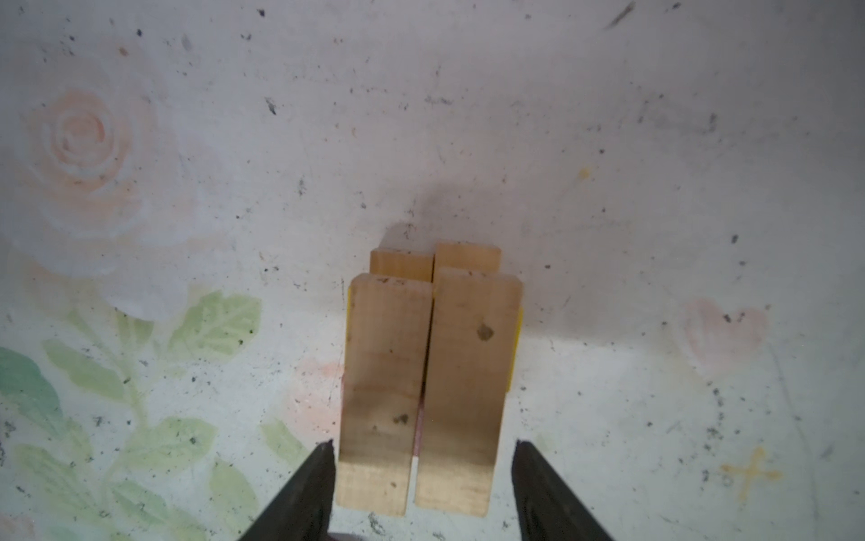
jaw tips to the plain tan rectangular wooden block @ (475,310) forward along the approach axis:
0.5 inches
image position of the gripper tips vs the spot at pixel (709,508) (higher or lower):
higher
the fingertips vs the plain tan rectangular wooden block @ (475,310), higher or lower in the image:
lower
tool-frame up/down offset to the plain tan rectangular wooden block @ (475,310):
up by 1.7 inches
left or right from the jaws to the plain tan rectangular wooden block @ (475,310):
right
